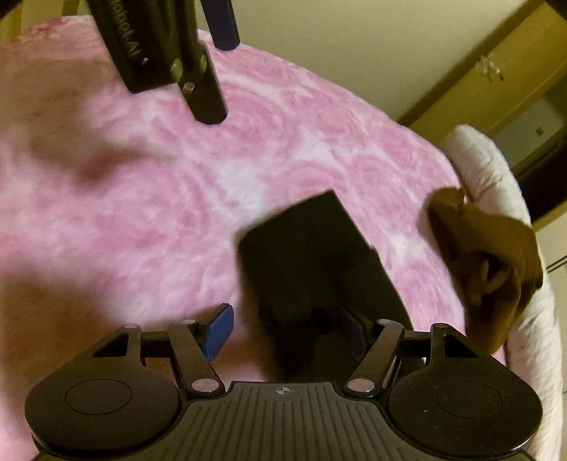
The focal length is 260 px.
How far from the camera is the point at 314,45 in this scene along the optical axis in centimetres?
81.3

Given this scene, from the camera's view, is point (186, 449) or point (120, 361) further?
point (120, 361)

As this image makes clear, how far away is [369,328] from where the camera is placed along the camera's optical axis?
9.2 cm

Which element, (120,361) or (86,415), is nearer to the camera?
(86,415)

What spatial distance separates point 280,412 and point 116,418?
3.8 cm

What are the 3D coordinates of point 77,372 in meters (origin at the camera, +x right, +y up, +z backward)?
(-0.057, -0.035, -0.051)

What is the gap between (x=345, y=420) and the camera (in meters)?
0.047

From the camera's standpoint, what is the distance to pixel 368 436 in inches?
1.66

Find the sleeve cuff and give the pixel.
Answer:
(502, 260)

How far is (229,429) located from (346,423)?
2.5cm

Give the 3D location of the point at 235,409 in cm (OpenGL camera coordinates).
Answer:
(-1.0, -3.5, -4.9)

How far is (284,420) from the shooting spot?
4.8 cm

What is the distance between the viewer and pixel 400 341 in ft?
0.257

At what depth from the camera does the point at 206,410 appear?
49mm

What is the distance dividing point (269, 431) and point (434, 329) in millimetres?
67

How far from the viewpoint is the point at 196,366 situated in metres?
0.065
